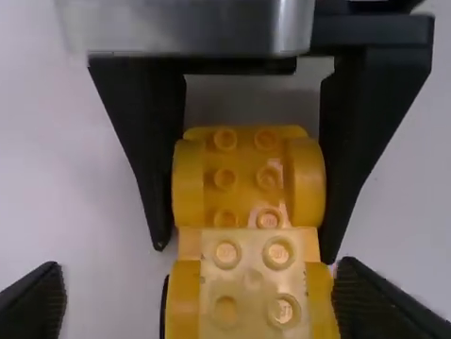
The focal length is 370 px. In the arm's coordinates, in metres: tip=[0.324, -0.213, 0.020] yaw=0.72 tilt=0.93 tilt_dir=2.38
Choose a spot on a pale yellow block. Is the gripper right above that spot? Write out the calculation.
Pale yellow block: at (252, 289)
Going straight down, the gripper lands at: (207, 287)
Offset right in the picture: about 0.013 m
Offset up in the picture: about 0.000 m
Picture right, in the arm's axes = (cos(yaw), sin(yaw)) = (cos(0.72), sin(0.72)) = (0.752, 0.659)
Picture up, in the arm's axes = (-sin(yaw), cos(yaw)) = (-0.659, 0.752)
Move = offset right * picture right + offset up * picture up = 0.013 * (0.752, 0.659) + 0.000 * (-0.659, 0.752) = (0.010, 0.009) m
Target = tip + move = (0.324, -0.213) + (0.010, 0.009) = (0.334, -0.204) m
Distance to move = sqrt(0.010^2 + 0.009^2) = 0.013 m
Lined up (within 0.02 m)? 0.013 < 0.02, so yes
